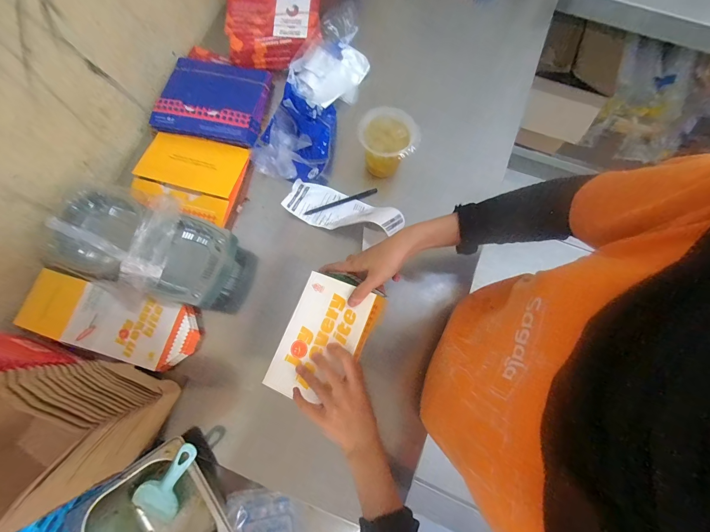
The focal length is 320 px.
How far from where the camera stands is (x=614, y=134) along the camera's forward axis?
126.0 cm

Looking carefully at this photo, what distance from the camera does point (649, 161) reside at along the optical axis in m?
1.166

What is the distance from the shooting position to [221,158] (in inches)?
22.72

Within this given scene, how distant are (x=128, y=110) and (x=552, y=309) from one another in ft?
2.316

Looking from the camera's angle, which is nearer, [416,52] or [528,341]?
[528,341]

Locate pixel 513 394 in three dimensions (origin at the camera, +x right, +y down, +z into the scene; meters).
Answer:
(0.125, 0.101, 0.255)

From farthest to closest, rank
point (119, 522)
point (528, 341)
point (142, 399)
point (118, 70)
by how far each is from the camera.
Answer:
1. point (118, 70)
2. point (119, 522)
3. point (142, 399)
4. point (528, 341)

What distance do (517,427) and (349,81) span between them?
2.126 ft

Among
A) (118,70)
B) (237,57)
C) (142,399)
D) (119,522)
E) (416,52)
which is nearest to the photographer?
(142,399)

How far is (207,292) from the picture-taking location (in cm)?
48.2

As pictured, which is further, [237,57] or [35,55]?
[237,57]

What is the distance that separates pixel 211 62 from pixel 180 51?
0.057m

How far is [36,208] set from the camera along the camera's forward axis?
18.91 inches

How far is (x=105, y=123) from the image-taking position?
1.745 ft

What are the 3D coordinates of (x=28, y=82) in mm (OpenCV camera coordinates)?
(-425, -239, 419)

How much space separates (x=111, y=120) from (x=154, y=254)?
285mm

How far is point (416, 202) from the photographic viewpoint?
1.774m

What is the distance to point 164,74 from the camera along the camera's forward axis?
2.016ft

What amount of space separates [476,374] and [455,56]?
1.189 m

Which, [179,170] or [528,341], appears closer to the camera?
[528,341]

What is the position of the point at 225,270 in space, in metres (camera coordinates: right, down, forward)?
(-0.201, 0.007, 0.499)

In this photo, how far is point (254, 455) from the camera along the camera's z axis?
47.9cm

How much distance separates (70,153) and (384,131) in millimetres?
492
